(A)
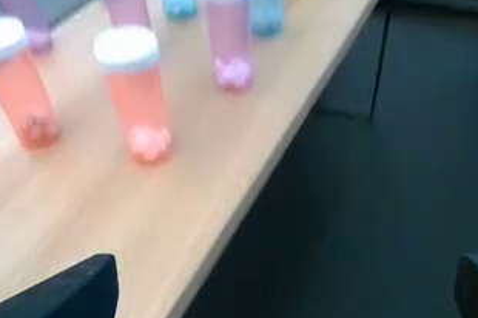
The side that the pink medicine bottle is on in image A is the left.
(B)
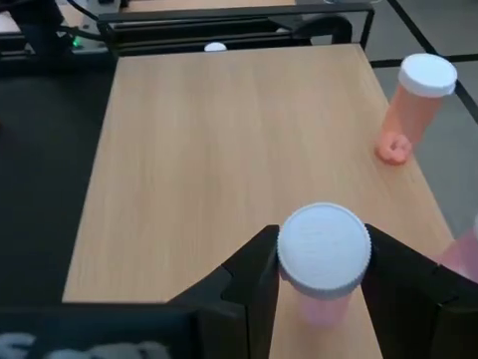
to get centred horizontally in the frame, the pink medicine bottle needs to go left.
